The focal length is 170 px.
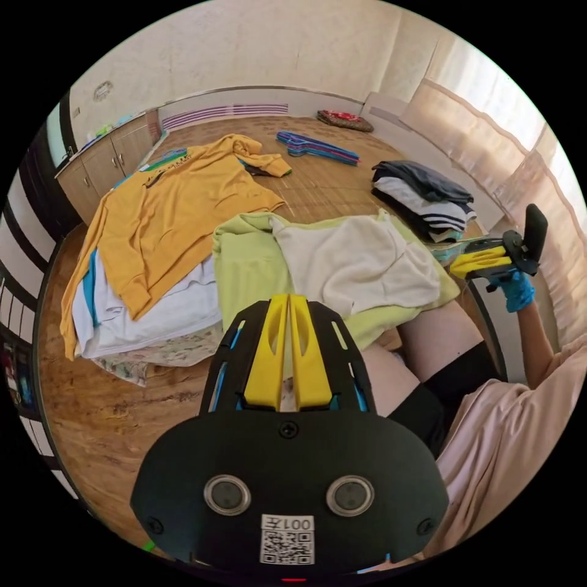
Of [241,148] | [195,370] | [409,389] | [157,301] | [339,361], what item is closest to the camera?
[339,361]

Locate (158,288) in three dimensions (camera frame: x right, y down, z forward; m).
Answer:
(-0.266, -0.019, 0.269)

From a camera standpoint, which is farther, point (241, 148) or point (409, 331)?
point (241, 148)

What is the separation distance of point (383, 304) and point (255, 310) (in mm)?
233

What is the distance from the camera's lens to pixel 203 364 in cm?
71.3

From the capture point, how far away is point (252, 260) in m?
0.27

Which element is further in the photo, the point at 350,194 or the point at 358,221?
the point at 350,194

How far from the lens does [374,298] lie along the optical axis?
0.27 meters

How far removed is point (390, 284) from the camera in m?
0.28

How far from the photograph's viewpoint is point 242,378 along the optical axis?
6.7 centimetres

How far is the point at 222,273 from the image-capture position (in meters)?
0.26

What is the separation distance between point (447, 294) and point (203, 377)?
36.81 inches

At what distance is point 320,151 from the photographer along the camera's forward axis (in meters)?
0.62

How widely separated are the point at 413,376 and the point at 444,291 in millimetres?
195

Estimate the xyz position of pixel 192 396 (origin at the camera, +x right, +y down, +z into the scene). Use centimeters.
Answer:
(-48.4, 45.9, 63.9)

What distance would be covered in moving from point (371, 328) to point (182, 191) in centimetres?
52.5

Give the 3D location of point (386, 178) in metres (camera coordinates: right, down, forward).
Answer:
(0.318, -0.421, 0.469)

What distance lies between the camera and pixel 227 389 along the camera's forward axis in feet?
0.20

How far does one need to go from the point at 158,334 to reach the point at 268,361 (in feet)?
1.00

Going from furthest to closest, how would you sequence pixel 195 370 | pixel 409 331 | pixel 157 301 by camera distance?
pixel 195 370 > pixel 409 331 > pixel 157 301

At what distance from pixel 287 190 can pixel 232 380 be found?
1.728 ft

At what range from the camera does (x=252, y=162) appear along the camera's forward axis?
44.8 centimetres

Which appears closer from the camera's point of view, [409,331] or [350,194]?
[409,331]
